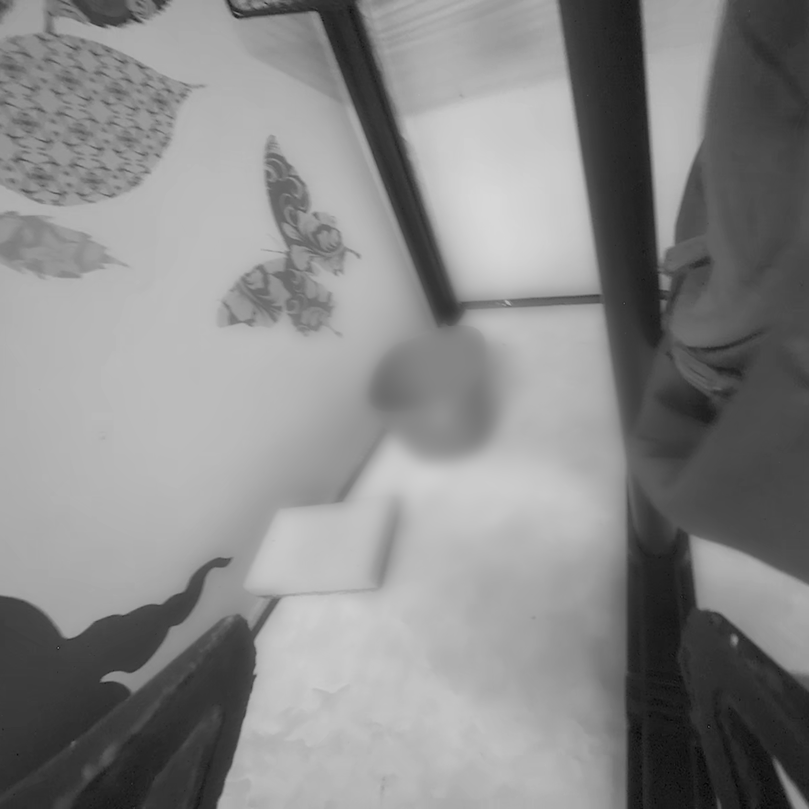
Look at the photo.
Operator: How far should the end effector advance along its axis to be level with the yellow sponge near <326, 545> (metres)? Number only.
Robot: 0.206
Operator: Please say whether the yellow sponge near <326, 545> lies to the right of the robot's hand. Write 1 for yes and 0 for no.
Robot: 0
